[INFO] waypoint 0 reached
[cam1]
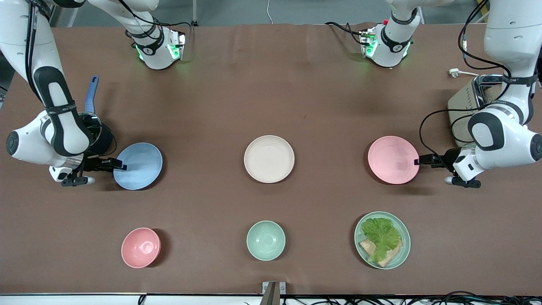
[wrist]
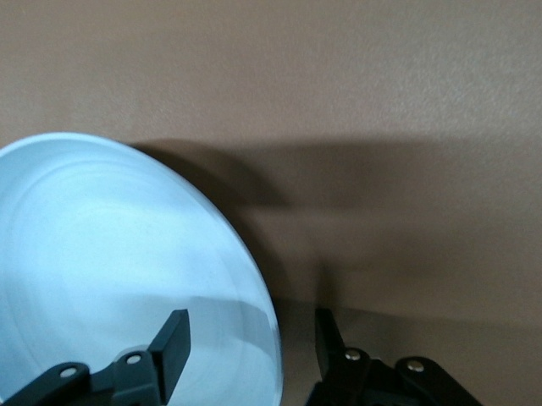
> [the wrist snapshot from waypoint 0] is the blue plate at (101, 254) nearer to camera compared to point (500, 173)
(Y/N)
N
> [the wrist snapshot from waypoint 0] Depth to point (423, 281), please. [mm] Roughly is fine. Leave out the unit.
143
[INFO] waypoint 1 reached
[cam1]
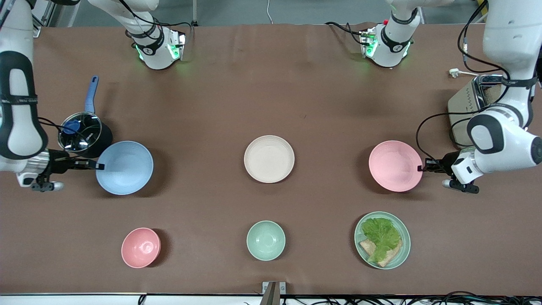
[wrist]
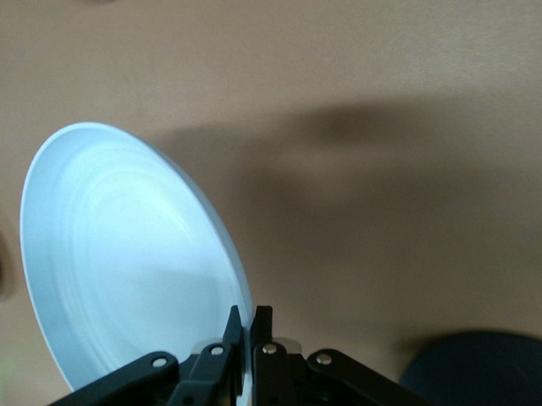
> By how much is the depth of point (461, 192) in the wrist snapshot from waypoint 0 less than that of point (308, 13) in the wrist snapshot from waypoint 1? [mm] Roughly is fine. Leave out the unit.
96
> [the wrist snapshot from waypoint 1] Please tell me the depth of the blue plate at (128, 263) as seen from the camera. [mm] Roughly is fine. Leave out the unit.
219
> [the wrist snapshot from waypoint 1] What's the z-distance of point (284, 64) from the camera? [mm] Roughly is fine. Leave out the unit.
246
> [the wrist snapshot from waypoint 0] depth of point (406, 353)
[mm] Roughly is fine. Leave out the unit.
151
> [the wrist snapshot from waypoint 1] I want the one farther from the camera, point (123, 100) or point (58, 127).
point (58, 127)
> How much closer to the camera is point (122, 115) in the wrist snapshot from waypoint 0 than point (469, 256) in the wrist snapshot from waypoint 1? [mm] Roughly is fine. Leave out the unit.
60
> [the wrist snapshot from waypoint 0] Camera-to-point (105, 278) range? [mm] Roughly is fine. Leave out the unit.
193
